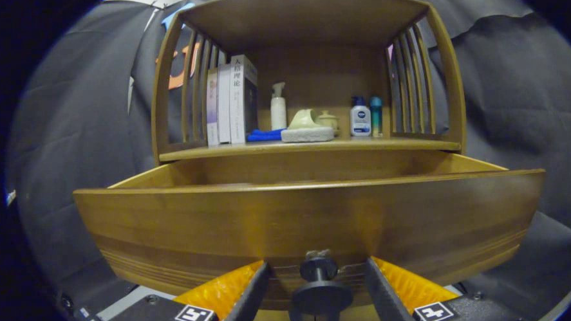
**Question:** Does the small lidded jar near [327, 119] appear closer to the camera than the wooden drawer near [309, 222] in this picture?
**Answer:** no

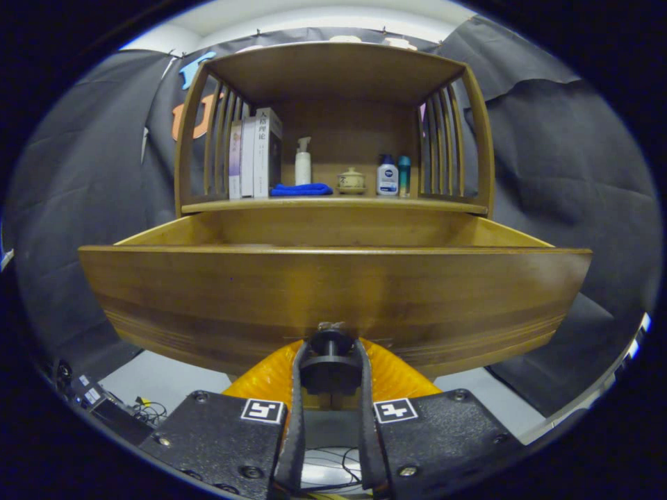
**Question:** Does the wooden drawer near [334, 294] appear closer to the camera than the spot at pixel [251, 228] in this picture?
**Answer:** yes

